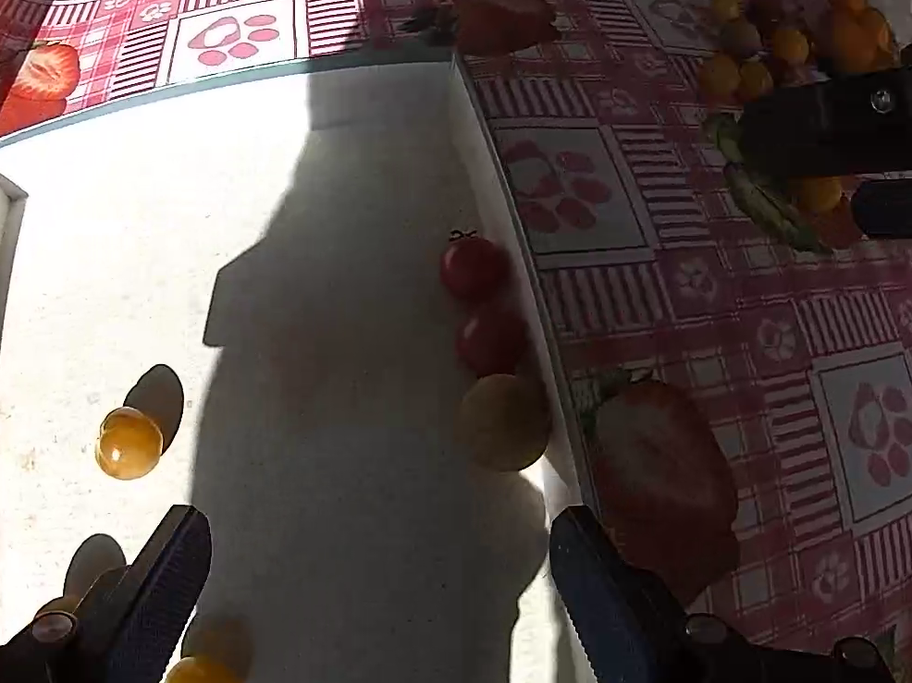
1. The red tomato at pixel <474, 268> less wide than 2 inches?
Yes
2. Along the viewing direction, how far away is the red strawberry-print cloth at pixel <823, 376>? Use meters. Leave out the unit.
0.18
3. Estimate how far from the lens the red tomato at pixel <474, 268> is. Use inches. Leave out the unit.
7
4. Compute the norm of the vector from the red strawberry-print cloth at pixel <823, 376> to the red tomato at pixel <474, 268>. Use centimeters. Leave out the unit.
15
